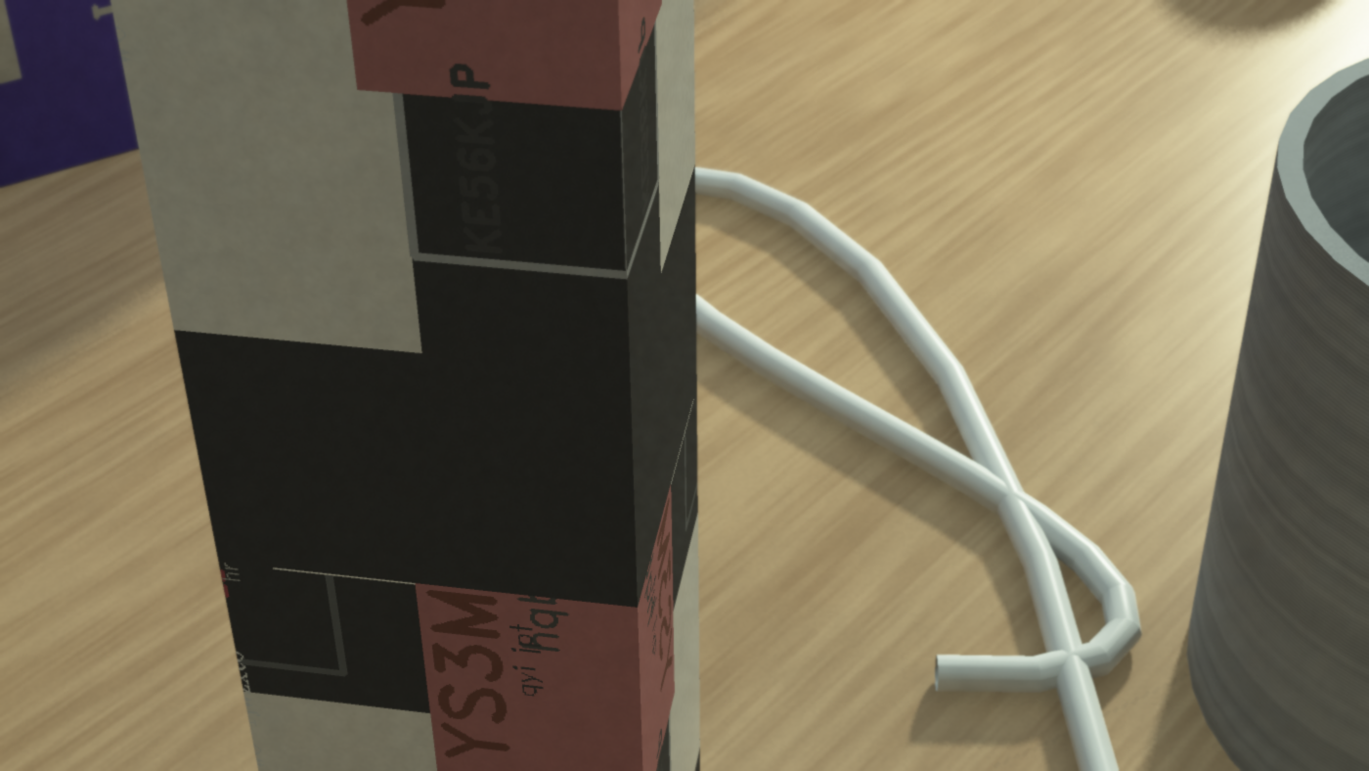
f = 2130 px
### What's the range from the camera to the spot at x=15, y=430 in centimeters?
35.0 centimetres

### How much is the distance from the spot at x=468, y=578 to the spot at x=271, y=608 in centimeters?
2.3 centimetres

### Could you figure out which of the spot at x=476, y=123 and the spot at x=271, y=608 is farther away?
the spot at x=271, y=608

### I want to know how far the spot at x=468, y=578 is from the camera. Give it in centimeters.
21.8 centimetres

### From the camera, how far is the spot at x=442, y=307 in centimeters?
19.8 centimetres

